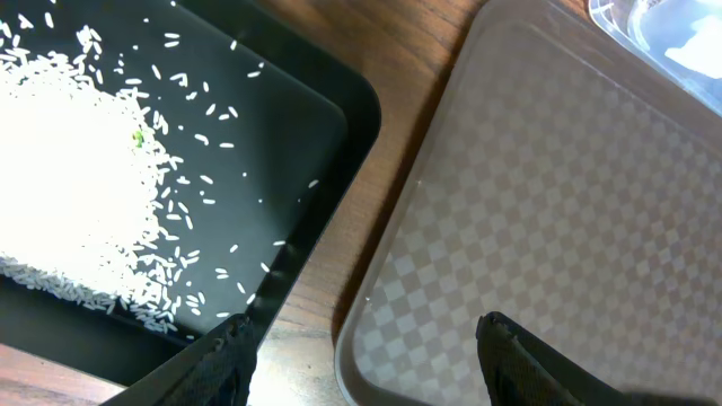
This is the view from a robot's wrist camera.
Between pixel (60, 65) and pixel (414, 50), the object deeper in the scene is pixel (414, 50).
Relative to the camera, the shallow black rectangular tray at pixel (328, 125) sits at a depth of 8.8 inches.
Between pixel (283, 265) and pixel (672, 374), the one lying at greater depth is pixel (672, 374).
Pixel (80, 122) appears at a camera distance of 7.5 inches.
